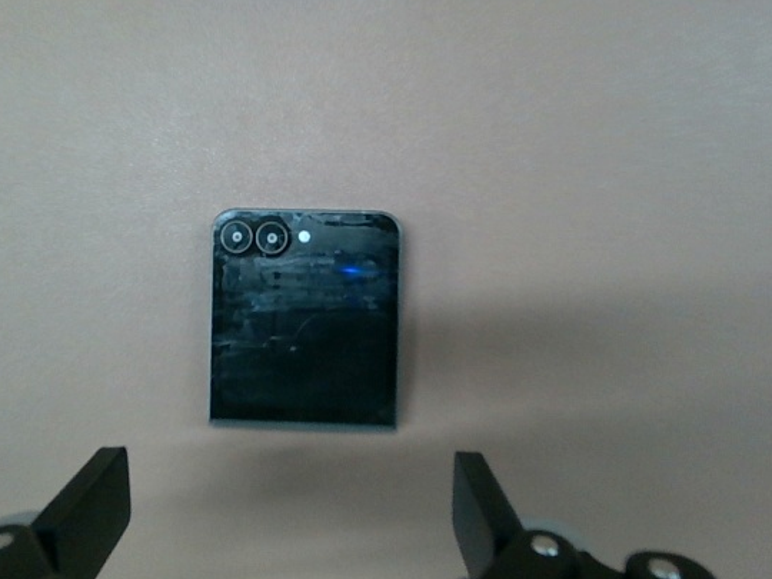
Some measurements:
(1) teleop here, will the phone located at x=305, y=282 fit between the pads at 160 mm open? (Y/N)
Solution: Y
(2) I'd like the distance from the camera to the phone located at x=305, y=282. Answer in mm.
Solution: ~205 mm
